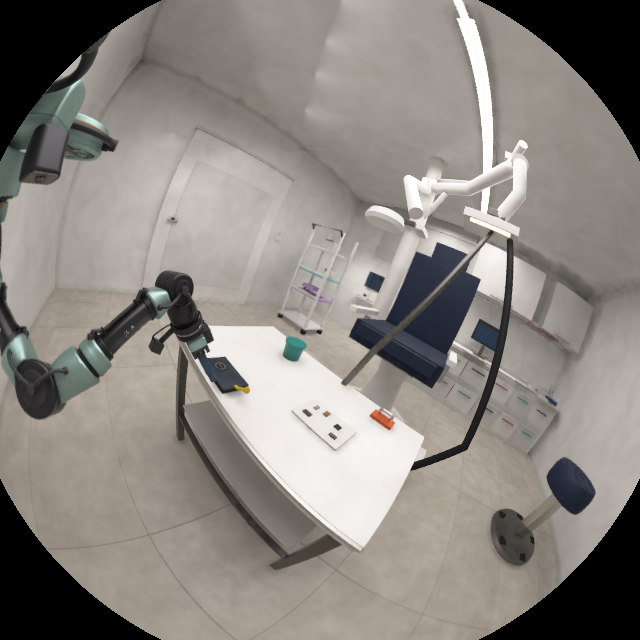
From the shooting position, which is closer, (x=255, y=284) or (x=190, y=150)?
(x=190, y=150)

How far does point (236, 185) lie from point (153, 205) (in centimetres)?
118.1

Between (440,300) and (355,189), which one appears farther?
(355,189)

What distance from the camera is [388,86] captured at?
1.032m

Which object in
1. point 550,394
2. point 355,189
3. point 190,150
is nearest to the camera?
point 190,150

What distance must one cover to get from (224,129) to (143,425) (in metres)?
3.367

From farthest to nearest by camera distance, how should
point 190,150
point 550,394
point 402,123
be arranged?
1. point 550,394
2. point 190,150
3. point 402,123

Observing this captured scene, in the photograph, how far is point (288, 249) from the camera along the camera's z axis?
3872 millimetres

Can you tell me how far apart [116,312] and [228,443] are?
6.812ft

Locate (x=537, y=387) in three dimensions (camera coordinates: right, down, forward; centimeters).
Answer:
(384.2, 119.2, 226.8)

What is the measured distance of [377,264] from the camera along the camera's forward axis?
14.567 feet

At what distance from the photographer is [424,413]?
2365mm

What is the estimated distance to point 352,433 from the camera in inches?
23.29

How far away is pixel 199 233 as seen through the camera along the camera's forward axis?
2435 millimetres

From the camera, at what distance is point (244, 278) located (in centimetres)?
336.3

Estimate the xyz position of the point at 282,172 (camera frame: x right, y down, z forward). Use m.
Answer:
(-0.594, -2.337, 2.825)

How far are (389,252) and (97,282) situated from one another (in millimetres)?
5071

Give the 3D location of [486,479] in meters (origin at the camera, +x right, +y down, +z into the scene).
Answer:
(1.727, 1.654, 1.306)

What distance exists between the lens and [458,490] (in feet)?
3.812

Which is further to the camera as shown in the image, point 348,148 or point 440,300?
point 348,148

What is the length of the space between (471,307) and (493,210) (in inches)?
118.13

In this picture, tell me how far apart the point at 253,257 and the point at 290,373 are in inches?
115.70

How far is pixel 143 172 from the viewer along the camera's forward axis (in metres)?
1.503
